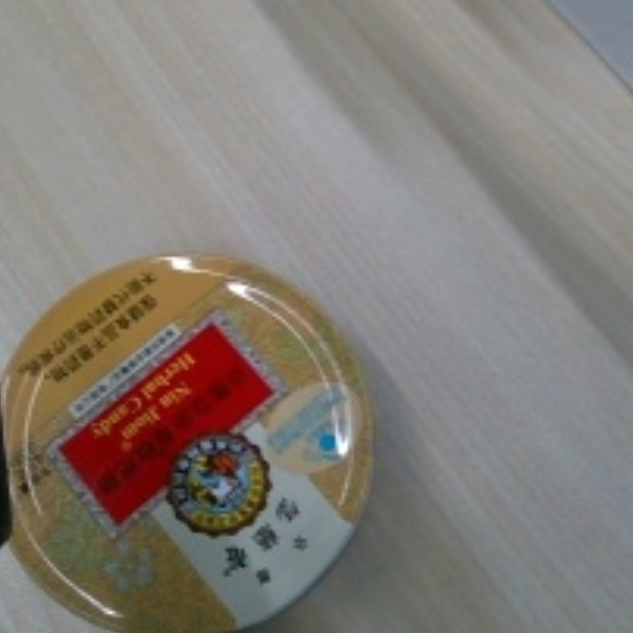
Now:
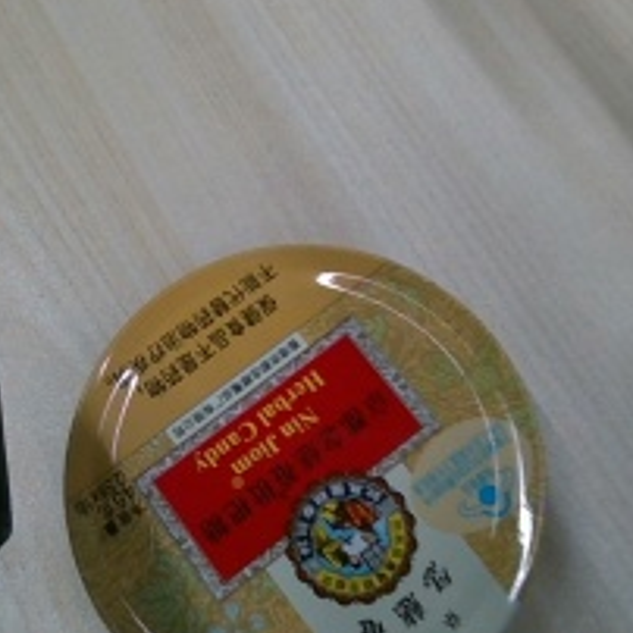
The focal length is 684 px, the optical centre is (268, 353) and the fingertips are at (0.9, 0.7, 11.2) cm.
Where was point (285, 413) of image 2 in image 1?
[164, 388]
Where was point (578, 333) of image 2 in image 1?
[421, 316]
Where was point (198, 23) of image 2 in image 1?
[102, 80]
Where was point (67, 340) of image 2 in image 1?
out of view
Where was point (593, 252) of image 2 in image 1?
[433, 250]
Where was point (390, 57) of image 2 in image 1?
[262, 101]
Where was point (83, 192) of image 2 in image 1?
[7, 225]
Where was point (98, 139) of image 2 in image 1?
[19, 180]
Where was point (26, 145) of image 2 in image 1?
out of view
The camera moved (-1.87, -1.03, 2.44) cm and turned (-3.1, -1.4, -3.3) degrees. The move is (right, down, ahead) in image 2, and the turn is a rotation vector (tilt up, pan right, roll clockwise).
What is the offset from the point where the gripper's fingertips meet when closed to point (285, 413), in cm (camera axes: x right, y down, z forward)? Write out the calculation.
Same point in image 1: (164, 388)
Lens distortion: small
With the camera's turn undone = (164, 388) rotated by (3.1, 1.4, 3.3) degrees = (180, 345)
Disparity in x = 180 - 285 = -105 px
Pixels from centre = 180 - 268 = -88 px
Depth = (focal length * move right - pixels from centre * move ahead) / disparity = (684 * (-1.87) - (-88) * 2.44) / (-105) = (-1279.08 - (-214.72)) / (-105) = -1064.36 / (-105) = 10.1 cm
Right of the camera = (x - centre x) * depth / focal length = (285 - 268) * 10.1 / 684 = 0.3 cm
Down from the camera = (y - centre y) * depth / focal length = (413 - 353) * 10.1 / 684 = 0.9 cm
Offset = (right, down, depth) - fingertips = (0.3, 0.9, 10.1) - (0.9, 0.7, 11.2) = (-0.6, 0.2, -1.1) cm
Would closing now pinch that exact spot? yes
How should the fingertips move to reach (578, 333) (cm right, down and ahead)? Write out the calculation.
Same point in image 1: (421, 316)
Lens distortion: small
With the camera's turn undone = (421, 316) rotated by (3.1, 1.4, 3.3) degrees = (442, 288)
Disparity in x = 442 - 578 = -136 px
Pixels from centre = 442 - 268 = 174 px
Depth = (focal length * move right - pixels from centre * move ahead) / disparity = (684 * (-1.87) - 174 * 2.44) / (-136) = (-1279.08 - 424.56) / (-136) = -1703.64 / (-136) = 12.5 cm
Right of the camera = (x - centre x) * depth / focal length = (578 - 268) * 12.5 / 684 = 5.7 cm
Down from the camera = (y - centre y) * depth / focal length = (333 - 353) * 12.5 / 684 = -0.4 cm
Offset = (right, down, depth) - fingertips = (5.7, -0.4, 12.5) - (0.9, 0.7, 11.2) = (4.8, -1.1, 1.3) cm
Would closing now pinch that exact spot? maybe
